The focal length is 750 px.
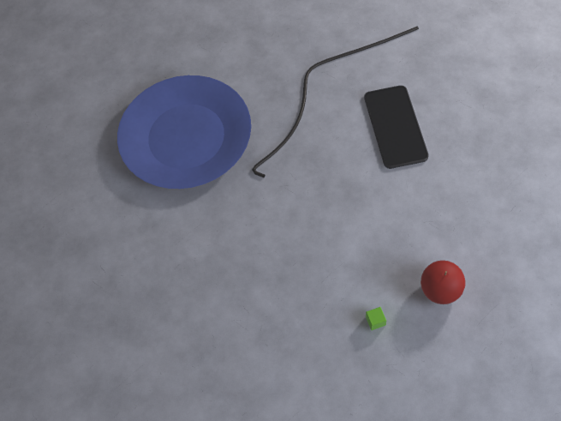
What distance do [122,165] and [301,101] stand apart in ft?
1.048

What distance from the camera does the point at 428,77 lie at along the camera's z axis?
128.5cm

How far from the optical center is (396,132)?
4.034 feet

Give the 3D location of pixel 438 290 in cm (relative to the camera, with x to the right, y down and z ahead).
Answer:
(22.2, 11.2, 105.5)

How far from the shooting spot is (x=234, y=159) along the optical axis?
1214mm

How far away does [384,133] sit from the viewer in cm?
123.0

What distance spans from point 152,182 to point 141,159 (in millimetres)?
56

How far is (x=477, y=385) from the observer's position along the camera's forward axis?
3.410ft

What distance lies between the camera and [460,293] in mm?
1062

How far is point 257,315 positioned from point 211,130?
1.104 feet

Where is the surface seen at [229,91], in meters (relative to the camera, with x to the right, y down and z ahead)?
(-0.086, -0.203, 1.277)

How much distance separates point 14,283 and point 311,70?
601 mm

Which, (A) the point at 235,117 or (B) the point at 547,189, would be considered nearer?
(B) the point at 547,189

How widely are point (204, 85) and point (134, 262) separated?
335 mm

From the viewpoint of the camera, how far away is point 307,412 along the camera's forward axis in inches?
40.98

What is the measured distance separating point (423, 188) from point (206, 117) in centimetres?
38.3

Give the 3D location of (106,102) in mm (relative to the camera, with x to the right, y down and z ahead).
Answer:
(-303, -188, 1312)

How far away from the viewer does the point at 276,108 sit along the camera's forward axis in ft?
4.198

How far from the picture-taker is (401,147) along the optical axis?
1.216 meters
